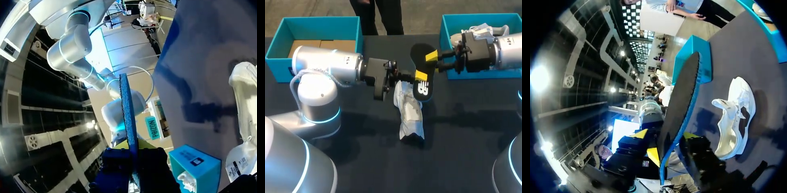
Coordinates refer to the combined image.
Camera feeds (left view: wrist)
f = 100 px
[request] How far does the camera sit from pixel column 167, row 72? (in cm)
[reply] 59.5 centimeters
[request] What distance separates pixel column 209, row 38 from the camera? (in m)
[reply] 0.188 meters
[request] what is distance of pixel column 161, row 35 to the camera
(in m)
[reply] 1.762 meters
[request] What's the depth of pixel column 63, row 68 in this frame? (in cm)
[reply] 34.3 centimeters
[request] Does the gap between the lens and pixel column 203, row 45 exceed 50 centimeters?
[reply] Nope
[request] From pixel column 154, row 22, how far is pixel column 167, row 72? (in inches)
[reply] 70.5 inches
